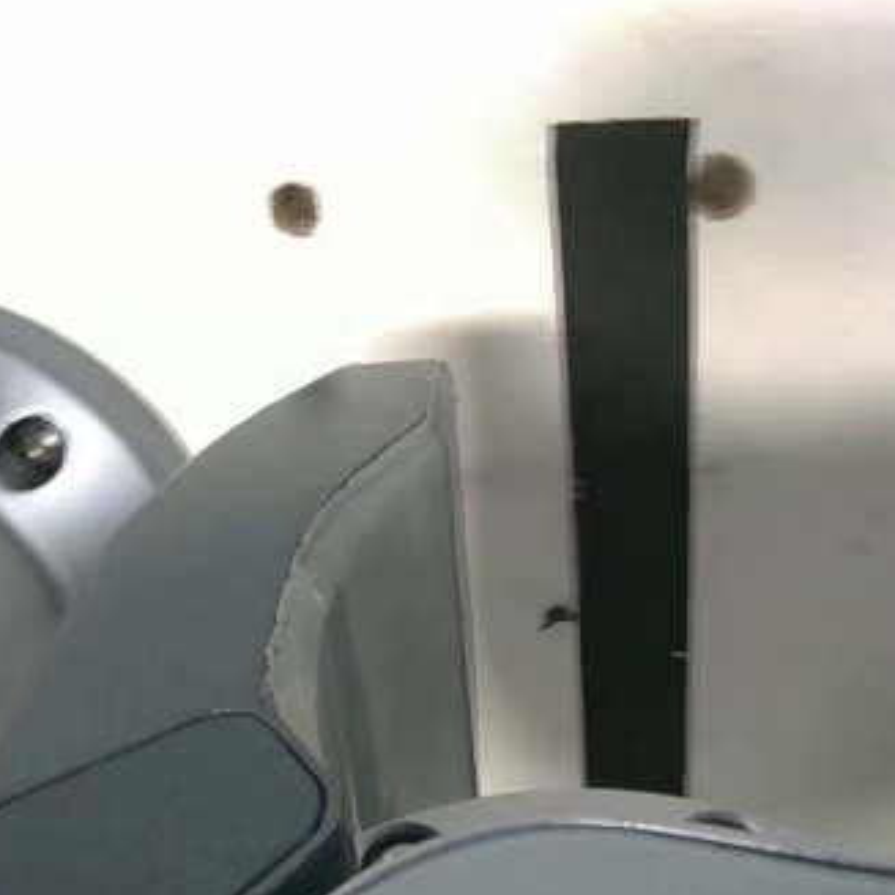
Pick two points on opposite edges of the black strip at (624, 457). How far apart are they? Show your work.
Real size ≈ 1.8 cm
Edge pixels: (573, 457), (688, 457)
Size in pixels = 688 - 573 = 115 px
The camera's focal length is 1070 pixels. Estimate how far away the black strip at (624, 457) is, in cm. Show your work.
Depth = focal length × real size / size in pixels = 1070 × 1.8 / 115 = 16.7 cm
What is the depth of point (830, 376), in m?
0.161
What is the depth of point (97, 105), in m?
0.166
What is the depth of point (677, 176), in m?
0.152
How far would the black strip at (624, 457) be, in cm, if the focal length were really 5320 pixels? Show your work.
Depth = focal length × real size / size in pixels = 5320 × 1.8 / 115 = 83.3 cm
